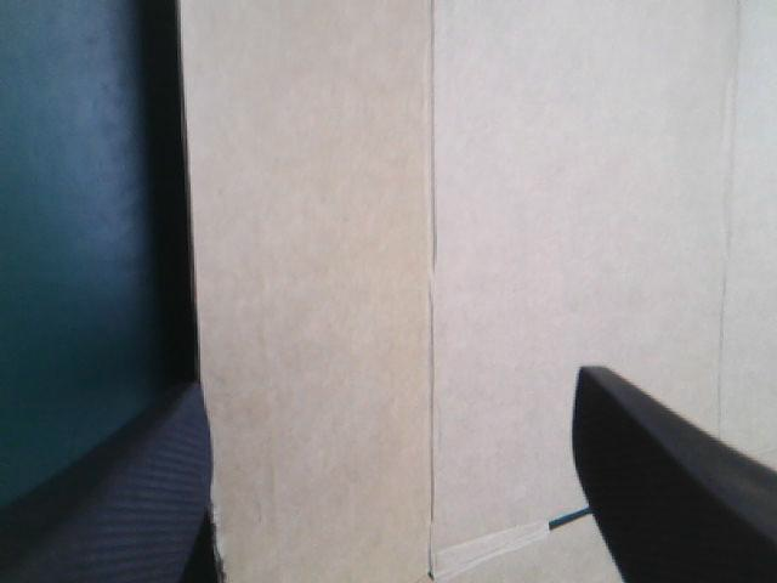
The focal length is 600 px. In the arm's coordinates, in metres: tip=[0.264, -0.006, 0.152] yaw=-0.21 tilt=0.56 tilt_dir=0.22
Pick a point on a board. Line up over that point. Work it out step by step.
Board: at (510, 182)
Where the gripper would land: (257, 331)
Gap right in the picture ≈ 0.105 m
Gap up in the picture ≈ 0.045 m
Picture right, in the arm's axes = (cos(yaw), sin(yaw)) = (cos(-0.21), sin(-0.21)) = (0.978, -0.208)
Picture up, in the arm's axes = (-sin(yaw), cos(yaw)) = (0.208, 0.978)
Move = gap right * picture right + gap up * picture up = 0.105 * (0.978, -0.208) + 0.045 * (0.208, 0.978) = (0.112, 0.022) m
Goal = tip + move = (0.264, -0.006) + (0.112, 0.022) = (0.376, 0.016) m
Distance to move = sqrt(0.112^2 + 0.022^2) = 0.114 m
Lined up to begin with (within 0.02 m)? 0.114 >= 0.02, so no
